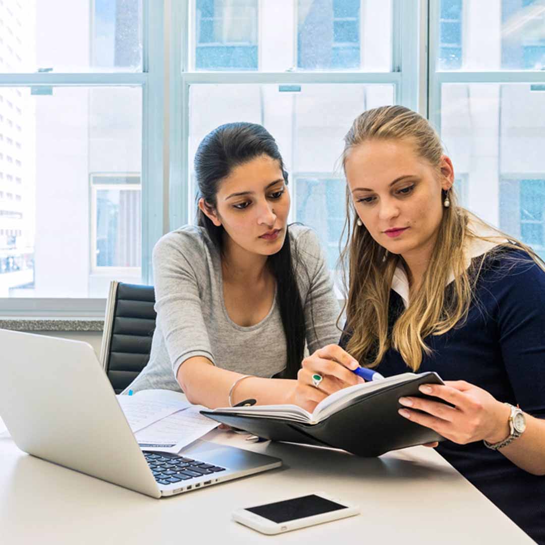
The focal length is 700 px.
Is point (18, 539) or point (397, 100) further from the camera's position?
point (397, 100)

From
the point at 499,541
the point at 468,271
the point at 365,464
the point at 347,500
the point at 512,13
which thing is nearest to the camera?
the point at 499,541

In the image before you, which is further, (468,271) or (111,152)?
(111,152)

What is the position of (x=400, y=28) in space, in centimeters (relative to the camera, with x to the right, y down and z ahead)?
(50, -96, 278)

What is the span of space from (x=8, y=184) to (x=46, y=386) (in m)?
2.11

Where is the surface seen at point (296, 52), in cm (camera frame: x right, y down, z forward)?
(10, -87, 279)

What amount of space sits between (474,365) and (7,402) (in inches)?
29.1

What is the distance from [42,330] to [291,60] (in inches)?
56.4

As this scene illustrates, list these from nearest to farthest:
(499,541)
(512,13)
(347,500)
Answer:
(499,541) < (347,500) < (512,13)

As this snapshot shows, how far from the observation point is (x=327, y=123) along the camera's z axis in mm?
2783

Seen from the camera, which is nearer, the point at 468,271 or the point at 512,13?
the point at 468,271

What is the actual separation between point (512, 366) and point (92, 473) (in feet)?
2.14

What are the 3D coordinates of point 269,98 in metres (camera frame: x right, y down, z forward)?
(-0.01, -0.69, 2.79)

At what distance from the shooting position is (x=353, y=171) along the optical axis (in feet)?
4.39

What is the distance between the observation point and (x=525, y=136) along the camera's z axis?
2725 millimetres

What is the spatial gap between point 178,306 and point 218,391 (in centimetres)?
29

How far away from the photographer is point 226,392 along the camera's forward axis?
134 cm

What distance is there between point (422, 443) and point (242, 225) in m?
0.81

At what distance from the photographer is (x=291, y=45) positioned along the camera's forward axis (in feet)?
9.16

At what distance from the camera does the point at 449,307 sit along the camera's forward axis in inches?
48.8

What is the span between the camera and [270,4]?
2770mm

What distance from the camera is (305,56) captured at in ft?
9.14

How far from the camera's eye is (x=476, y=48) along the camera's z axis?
2752 mm
